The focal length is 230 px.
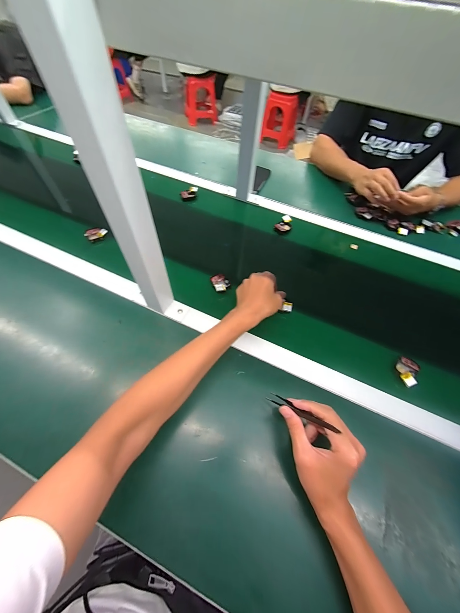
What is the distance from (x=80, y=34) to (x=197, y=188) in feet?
1.789

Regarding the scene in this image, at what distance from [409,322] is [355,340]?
677mm

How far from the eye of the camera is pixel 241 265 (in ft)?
3.022

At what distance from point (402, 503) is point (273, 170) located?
3.019 ft

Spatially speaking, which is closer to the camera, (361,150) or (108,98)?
(108,98)

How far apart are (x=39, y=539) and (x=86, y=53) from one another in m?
0.360

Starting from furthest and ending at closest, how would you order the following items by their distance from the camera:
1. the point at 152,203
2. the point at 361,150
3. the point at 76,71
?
the point at 361,150, the point at 152,203, the point at 76,71

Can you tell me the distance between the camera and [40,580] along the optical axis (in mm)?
158

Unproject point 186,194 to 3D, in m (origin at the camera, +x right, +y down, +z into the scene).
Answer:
(-0.129, -0.332, 0.677)

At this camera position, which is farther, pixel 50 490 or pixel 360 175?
pixel 360 175

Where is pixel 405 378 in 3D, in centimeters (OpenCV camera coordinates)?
(31.4, 12.8, 41.5)

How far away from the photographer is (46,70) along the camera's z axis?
0.559ft

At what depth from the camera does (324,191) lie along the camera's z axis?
81.1 centimetres

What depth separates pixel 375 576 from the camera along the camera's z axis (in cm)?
25.5

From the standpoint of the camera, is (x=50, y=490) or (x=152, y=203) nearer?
(x=50, y=490)

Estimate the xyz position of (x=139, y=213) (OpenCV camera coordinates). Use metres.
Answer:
(-0.115, -0.117, 0.289)

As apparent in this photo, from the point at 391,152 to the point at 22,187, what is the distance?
1.923m

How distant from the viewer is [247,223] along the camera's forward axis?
2.507 feet

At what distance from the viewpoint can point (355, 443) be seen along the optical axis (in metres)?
0.284

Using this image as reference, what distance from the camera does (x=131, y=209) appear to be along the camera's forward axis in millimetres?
274

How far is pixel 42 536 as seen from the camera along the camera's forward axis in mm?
170

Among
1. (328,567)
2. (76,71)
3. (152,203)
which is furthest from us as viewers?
(152,203)

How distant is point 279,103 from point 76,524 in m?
3.010
